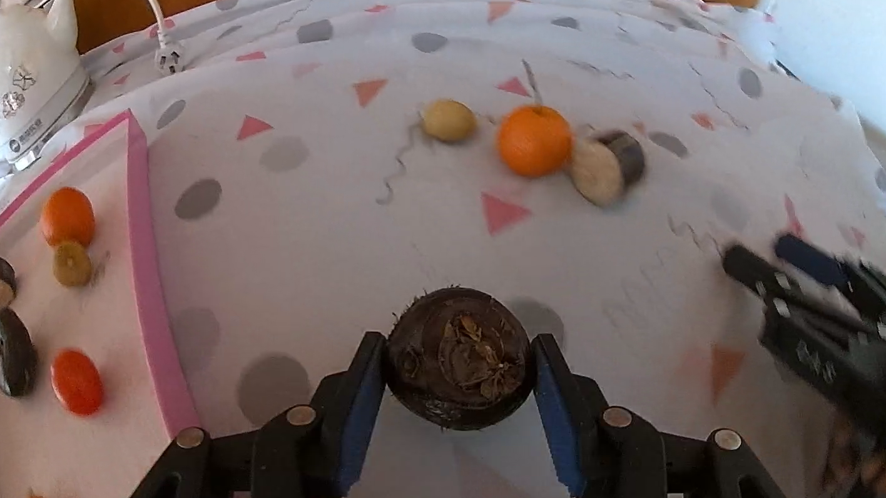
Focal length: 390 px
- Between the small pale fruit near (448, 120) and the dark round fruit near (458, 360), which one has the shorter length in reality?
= small pale fruit
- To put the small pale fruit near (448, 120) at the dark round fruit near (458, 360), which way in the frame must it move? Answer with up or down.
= down
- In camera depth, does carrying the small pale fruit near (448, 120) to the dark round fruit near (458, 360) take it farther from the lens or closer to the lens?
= closer
